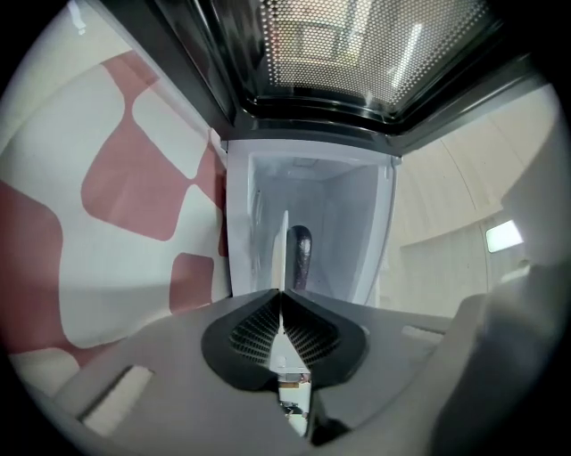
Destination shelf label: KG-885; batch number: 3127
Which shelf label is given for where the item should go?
KG-885

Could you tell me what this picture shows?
A gripper with dark, ribbed fingertips points into an open white compartment holding a dark, elongated object, with a black-framed door that has a perforated panel above and a red-and-white patterned surface to the left.

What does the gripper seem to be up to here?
Putting in or taking out a dark object

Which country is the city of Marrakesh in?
Marrakesh is in Morocco.

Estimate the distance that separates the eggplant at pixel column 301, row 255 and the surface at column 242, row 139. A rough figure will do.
I get 16 centimetres.

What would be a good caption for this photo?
A gripper reaches toward a dark object inside a white compartment.

